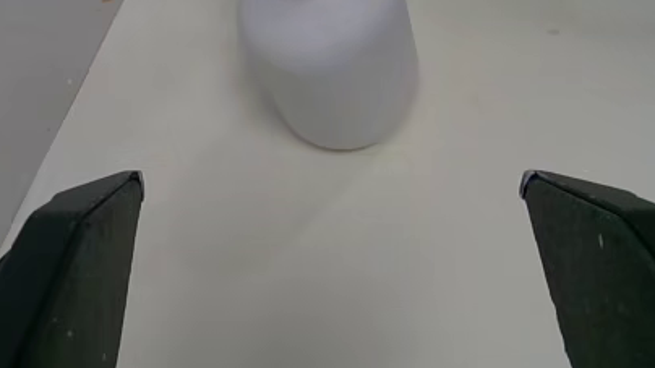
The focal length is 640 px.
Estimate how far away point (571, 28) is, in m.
0.298
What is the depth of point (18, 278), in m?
0.068
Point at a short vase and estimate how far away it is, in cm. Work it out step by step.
Position in the image: (329, 42)
Opposite edges: (245, 63), (411, 30)
Span in pixels = sqrt((411 - 245)^2 + (63 - 30)^2) = 169 px
True span ≈ 7.0 cm
Depth = focal length * true span / span in pixels = 640 * 7.0 / 169 = 26.5 cm
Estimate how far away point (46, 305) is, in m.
0.064
